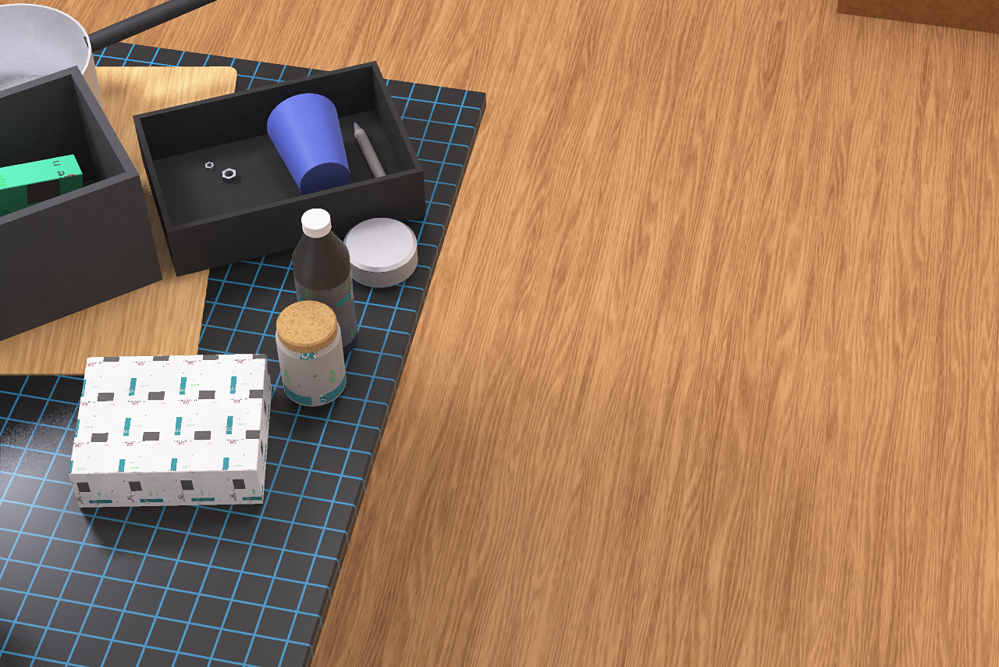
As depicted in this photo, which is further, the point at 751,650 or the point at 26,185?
the point at 751,650

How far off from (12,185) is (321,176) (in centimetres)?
35.0

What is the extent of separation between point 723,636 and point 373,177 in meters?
0.903

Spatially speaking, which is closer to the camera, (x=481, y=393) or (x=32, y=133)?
(x=32, y=133)

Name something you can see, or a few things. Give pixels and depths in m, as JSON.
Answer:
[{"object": "cup", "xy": [310, 142], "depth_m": 2.144}, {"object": "jar", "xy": [311, 353], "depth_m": 1.931}]

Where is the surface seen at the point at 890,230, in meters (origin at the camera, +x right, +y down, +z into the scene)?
(0.675, -0.178, 3.173)

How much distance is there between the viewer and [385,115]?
2.229 m

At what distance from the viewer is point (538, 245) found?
315.6cm

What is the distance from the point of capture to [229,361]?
196.3 cm

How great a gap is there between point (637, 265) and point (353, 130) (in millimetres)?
960

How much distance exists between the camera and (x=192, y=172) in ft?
7.294

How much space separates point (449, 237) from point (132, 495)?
1.345 m

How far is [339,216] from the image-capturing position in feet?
6.994

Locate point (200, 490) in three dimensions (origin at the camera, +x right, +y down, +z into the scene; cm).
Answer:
(-30.8, 16.1, 189.6)

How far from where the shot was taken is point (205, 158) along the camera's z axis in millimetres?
2239

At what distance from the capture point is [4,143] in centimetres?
211.4

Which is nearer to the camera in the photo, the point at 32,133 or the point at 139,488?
the point at 139,488

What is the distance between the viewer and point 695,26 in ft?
11.544
